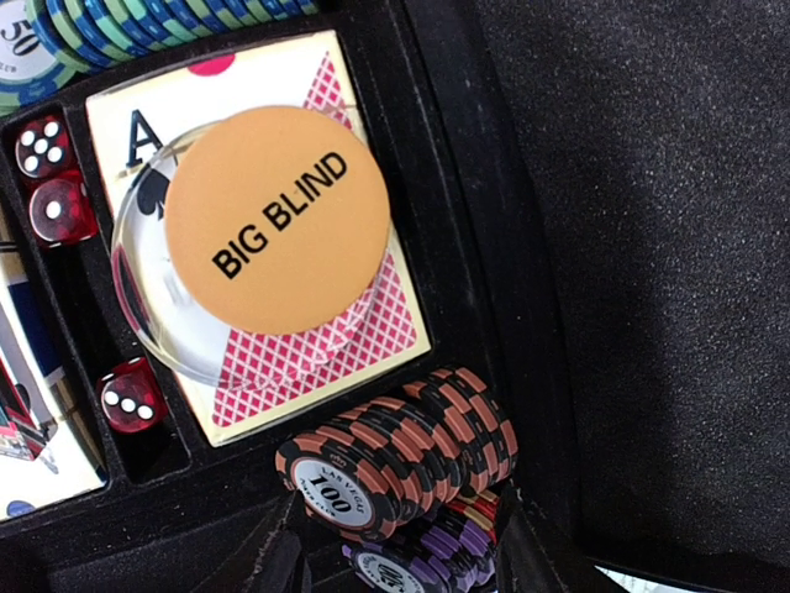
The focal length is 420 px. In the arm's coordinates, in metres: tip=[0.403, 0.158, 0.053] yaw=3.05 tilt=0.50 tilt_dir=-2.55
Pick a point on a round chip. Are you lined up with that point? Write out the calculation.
Round chip: pixel (349, 497)
Going straight down, the gripper lands at: (394, 497)
Offset right in the image ≈ -0.010 m
Offset up in the image ≈ -0.002 m
Image right, in the arm's axes = (cos(yaw), sin(yaw)) = (cos(3.05), sin(3.05)) = (-0.996, 0.091)
Image up, in the arm's axes = (-sin(yaw), cos(yaw)) = (-0.091, -0.996)
Move = offset right × image right + offset up × image up = -0.010 × (-0.996, 0.091) + (-0.002) × (-0.091, -0.996) = (0.010, 0.001) m
New position = tip + move = (0.403, 0.158) + (0.010, 0.001) = (0.413, 0.159) m
Length of the move = √(0.010² + 0.001²) = 0.010 m
Lined up (within 0.02 m)? 0.010 < 0.02, so yes
